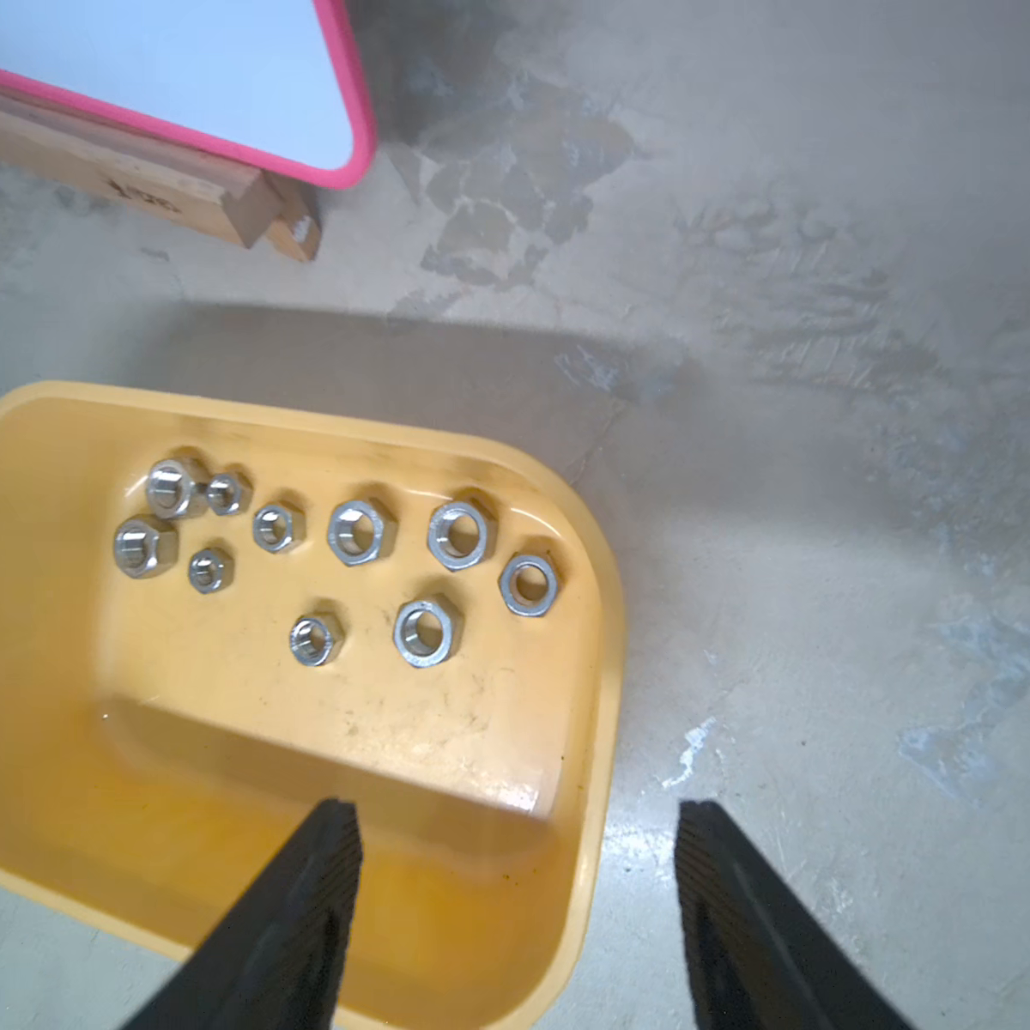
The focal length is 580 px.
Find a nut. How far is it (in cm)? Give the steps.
Location: (146, 542)
Endpoints: (113, 547), (178, 547)
Apparent size = 178 - 113 = 65 px
Actual size ≈ 2.7 cm
Distance = focal length × actual size / apparent size = 580 × 2.7 / 65 = 24.1 cm
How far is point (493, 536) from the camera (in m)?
0.22
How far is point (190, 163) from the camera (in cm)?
20.2
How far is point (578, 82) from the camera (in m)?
0.23
